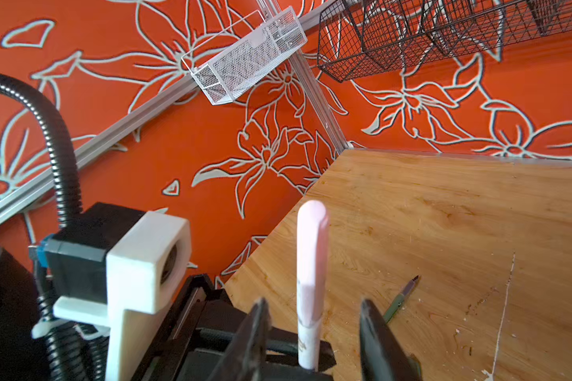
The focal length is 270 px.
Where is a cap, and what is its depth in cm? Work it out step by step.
Location: (312, 253)
Edge pixels: (297, 263), (327, 263)
Apparent size = 327 - 297 = 30 px
Real size ≈ 1.2 cm
Depth = focal length × real size / apparent size = 270 × 1.2 / 30 = 10.8 cm
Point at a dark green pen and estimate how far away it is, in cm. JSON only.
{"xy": [400, 300], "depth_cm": 42.5}
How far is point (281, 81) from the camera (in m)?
0.81
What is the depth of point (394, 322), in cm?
41.2
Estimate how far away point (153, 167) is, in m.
0.62
